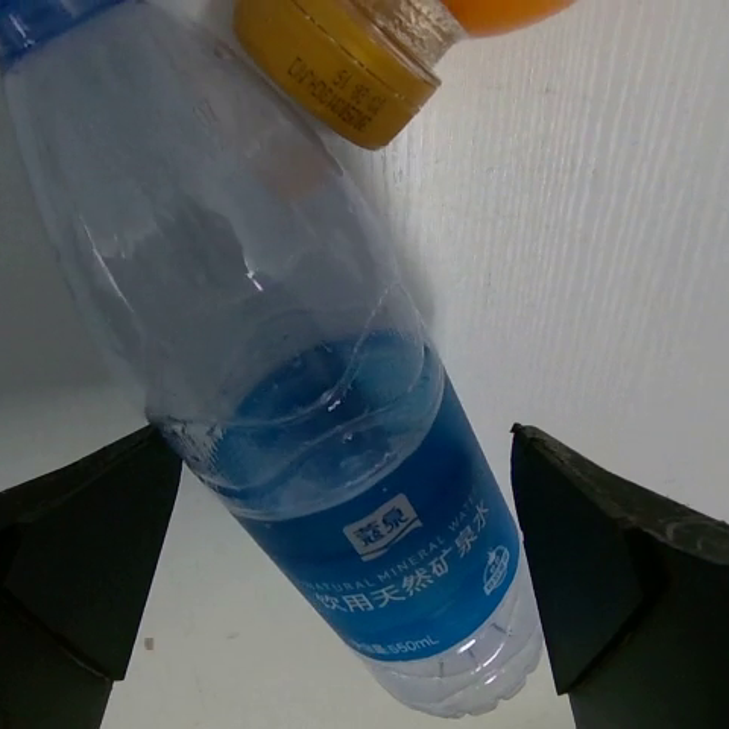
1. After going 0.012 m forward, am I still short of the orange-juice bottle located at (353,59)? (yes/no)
Yes.
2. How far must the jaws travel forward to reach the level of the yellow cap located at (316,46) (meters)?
~0.030 m.
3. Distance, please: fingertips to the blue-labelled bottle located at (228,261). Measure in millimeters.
~55 mm.
